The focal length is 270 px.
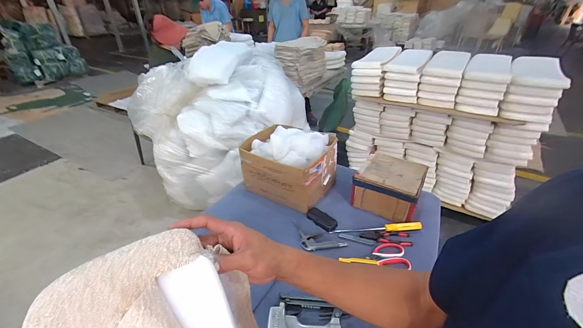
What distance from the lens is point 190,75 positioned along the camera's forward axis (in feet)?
5.849

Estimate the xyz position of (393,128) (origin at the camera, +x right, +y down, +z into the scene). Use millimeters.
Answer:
(702, -248, 1841)

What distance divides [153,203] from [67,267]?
69.1 centimetres

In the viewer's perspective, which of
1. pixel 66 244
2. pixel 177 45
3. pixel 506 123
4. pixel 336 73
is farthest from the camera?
pixel 336 73

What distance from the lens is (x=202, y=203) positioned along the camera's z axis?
193.8 cm

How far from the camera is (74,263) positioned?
1.669m

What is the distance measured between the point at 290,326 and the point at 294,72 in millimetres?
1969

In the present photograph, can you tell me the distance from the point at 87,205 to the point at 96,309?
239.9 cm

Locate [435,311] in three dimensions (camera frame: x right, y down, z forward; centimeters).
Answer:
(19.3, 19.6, 35.6)

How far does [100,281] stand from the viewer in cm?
28.6

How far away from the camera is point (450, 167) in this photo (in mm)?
1765

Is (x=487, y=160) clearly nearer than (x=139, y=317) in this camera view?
No

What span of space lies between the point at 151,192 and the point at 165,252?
2.269 meters

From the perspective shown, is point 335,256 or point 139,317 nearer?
point 139,317

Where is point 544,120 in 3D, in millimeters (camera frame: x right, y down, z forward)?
(1233, -213, 1299)

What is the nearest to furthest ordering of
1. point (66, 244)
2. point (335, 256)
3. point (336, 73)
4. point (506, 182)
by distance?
1. point (335, 256)
2. point (506, 182)
3. point (66, 244)
4. point (336, 73)

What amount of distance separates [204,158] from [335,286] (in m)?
1.422

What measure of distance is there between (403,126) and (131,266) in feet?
5.918

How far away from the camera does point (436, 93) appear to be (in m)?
1.514

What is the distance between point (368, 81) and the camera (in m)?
1.716

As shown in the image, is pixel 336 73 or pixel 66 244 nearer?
pixel 66 244

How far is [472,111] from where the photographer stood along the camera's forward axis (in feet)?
4.775

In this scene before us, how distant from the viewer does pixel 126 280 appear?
0.289 m
